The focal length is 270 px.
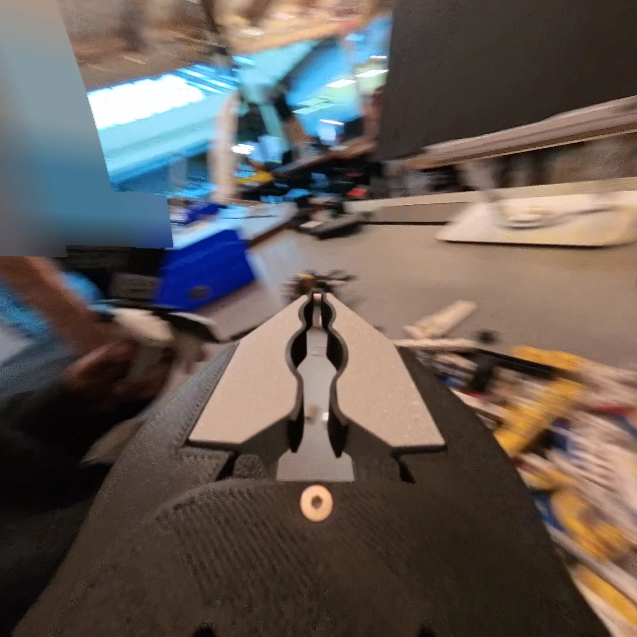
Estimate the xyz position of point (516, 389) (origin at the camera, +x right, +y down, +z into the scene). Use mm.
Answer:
(151, 55, 204)

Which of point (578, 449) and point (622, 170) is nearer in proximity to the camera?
point (578, 449)

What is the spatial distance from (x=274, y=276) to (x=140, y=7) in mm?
5874

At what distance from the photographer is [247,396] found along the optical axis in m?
0.08

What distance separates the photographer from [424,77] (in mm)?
382

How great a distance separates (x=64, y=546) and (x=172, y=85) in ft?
21.89

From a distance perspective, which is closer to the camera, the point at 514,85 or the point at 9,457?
the point at 9,457

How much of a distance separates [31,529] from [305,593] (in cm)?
28.2

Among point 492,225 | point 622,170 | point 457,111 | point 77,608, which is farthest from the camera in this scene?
point 622,170

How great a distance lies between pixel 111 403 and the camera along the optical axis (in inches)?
11.00

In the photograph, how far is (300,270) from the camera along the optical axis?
0.57 m

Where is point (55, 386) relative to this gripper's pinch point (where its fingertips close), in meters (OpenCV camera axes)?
(-0.268, 0.084, 0.120)

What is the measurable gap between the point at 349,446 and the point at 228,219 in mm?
1569

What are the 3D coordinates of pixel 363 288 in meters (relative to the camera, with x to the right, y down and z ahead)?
(0.070, -0.047, 0.418)

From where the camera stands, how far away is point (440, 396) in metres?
0.08

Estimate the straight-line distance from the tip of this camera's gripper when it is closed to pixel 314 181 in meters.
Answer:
3.66

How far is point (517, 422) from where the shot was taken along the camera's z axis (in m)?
0.18

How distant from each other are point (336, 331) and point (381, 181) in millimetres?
2776

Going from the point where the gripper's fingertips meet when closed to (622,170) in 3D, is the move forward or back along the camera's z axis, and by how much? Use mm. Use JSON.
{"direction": "forward", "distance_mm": 1706}

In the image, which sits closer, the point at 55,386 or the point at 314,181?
the point at 55,386

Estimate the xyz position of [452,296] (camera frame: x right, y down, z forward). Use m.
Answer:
(0.165, -0.027, 0.329)

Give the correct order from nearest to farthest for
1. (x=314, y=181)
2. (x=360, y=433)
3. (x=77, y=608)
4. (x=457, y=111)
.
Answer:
1. (x=77, y=608)
2. (x=360, y=433)
3. (x=457, y=111)
4. (x=314, y=181)

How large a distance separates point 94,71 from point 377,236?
6.36 meters

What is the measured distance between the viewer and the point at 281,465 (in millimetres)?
225

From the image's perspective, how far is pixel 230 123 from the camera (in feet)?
3.87

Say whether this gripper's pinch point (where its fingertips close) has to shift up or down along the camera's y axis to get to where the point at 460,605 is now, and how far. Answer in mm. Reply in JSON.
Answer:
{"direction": "down", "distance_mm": 56}

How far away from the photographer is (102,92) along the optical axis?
436.5cm
